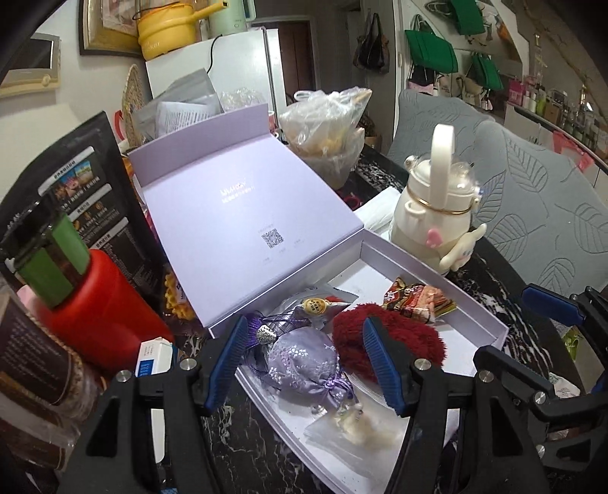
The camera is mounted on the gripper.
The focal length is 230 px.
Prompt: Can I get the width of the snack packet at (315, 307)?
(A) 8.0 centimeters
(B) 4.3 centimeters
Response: B

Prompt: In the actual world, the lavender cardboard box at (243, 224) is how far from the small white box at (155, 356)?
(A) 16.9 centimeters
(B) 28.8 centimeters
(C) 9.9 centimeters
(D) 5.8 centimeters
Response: A

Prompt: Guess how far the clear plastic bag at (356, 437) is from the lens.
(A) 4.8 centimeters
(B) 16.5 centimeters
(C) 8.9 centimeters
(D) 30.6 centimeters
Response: B

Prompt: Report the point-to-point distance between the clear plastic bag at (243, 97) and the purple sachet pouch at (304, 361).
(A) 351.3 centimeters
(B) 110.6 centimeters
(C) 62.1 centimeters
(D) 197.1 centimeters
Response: C

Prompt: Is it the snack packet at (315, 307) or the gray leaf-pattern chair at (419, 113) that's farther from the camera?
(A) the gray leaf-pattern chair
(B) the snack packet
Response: A

